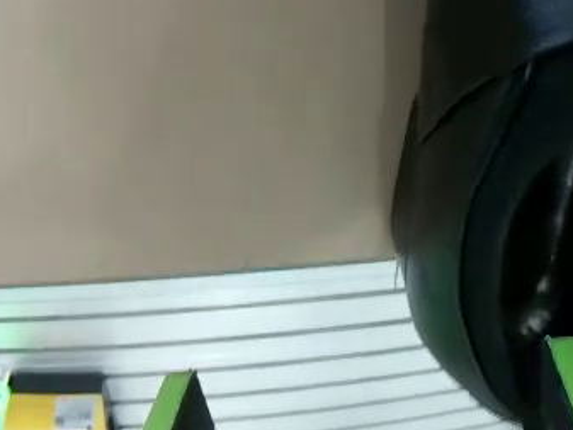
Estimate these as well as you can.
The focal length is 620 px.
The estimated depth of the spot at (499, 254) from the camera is 12.9 cm.
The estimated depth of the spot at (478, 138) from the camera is 11.9 cm.
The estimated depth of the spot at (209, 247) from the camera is 22.0 cm.
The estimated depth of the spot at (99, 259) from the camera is 21.8 cm.
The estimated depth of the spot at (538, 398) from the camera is 15.5 cm.
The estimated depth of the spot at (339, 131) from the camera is 20.1 cm.
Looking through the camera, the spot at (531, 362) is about 15.4 cm away.
